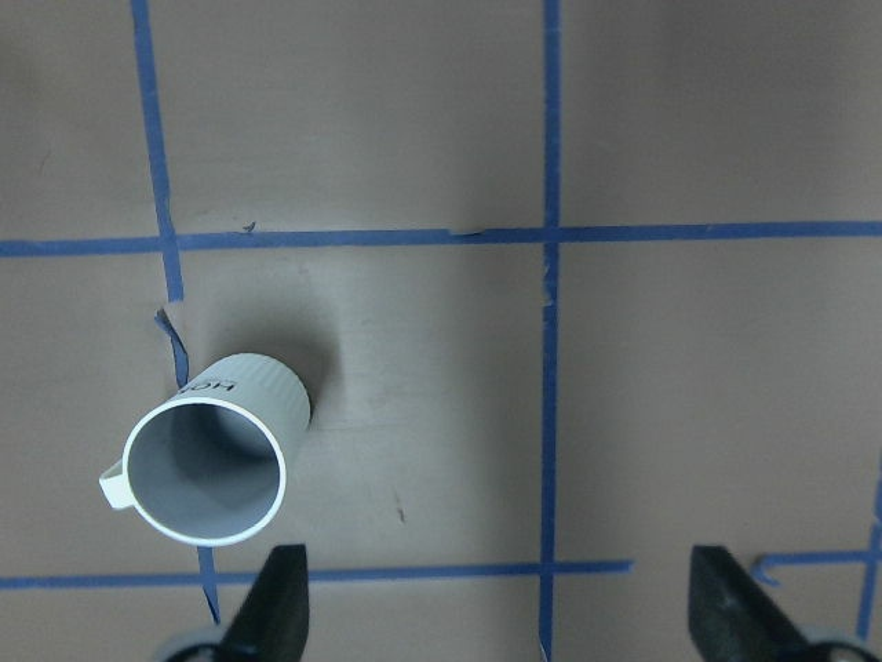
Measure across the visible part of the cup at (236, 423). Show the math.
Actual size ≈ 11.7 cm
Opposite edges: (162, 533), (278, 361)
Size in pixels = √((278 − 162)² + (533 − 361)²) = 207 px
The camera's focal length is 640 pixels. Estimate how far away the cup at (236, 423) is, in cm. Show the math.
Depth = focal length × actual size ÷ size in pixels = 640 × 11.7 ÷ 207 = 36.2 cm
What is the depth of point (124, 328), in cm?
40.3
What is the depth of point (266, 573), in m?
0.131
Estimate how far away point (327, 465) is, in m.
0.431
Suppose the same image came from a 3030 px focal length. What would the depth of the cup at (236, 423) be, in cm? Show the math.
Depth = focal length × actual size ÷ size in pixels = 3030 × 11.7 ÷ 207 = 171.3 cm
